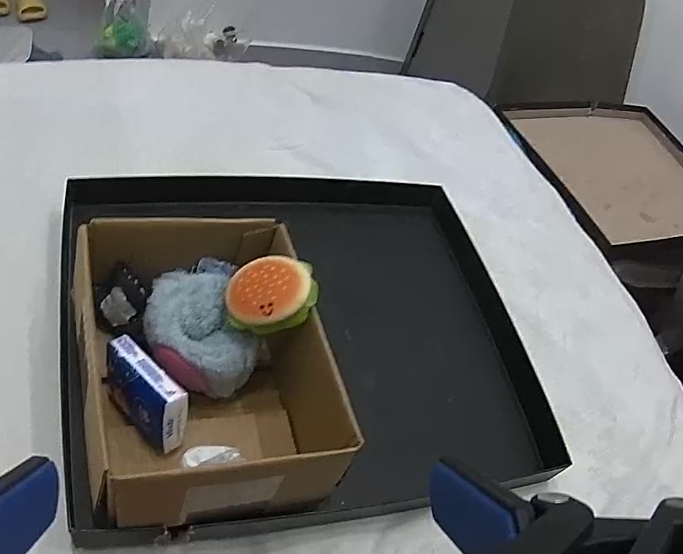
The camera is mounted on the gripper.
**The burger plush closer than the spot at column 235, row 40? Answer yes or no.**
Yes

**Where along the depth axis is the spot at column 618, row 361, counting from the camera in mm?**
Roughly 612 mm

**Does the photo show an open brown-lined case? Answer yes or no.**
Yes

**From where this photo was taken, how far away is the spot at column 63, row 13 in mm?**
Roughly 1742 mm

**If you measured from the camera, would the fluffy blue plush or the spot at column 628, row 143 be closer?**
The fluffy blue plush

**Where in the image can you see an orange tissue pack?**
Not found

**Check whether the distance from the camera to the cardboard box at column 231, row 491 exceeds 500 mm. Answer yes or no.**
No

